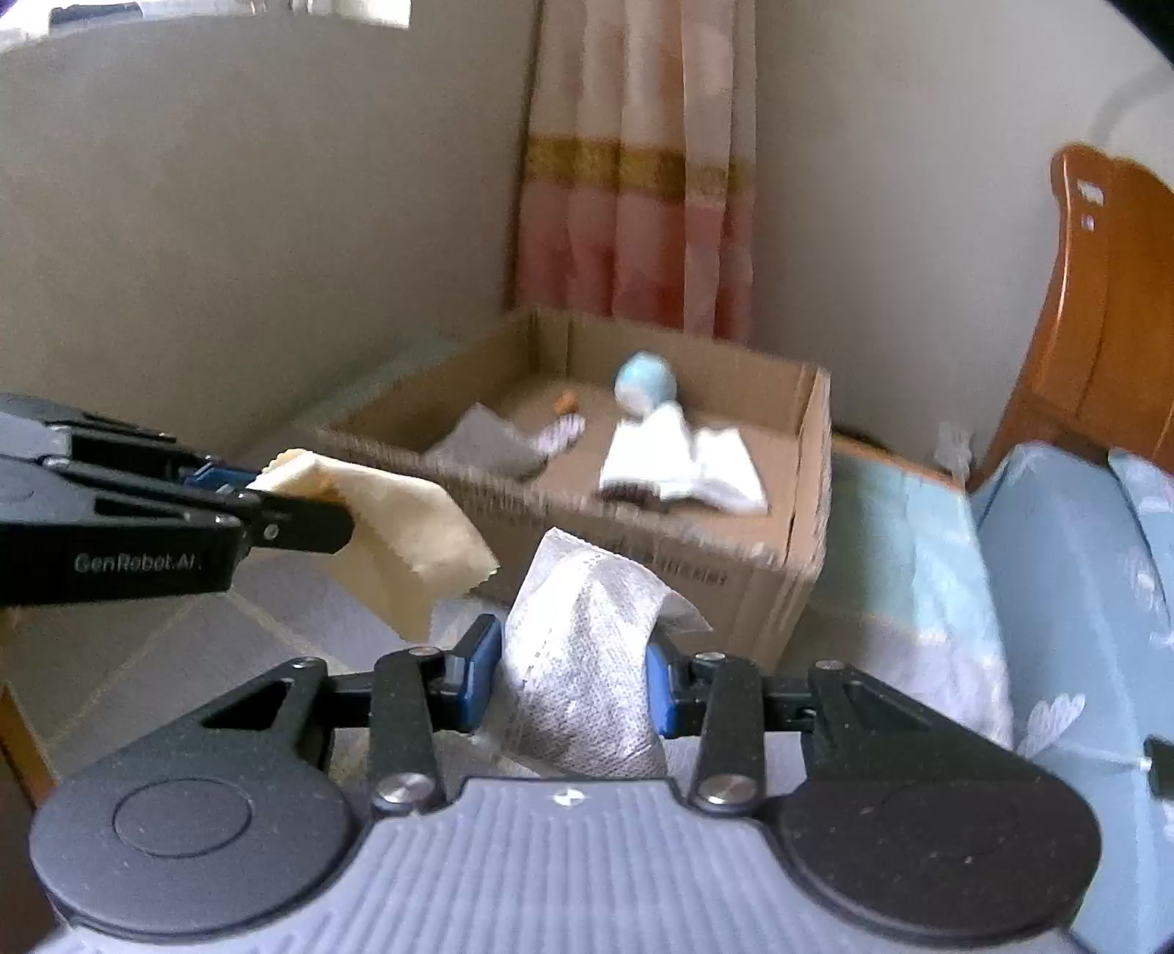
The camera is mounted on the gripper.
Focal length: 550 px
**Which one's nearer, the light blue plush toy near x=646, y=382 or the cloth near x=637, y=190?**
the light blue plush toy

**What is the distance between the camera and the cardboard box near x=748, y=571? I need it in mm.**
roughly 209 mm

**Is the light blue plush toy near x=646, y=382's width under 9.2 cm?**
yes

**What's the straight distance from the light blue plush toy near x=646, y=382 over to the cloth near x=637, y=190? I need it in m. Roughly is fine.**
roughly 0.41 m

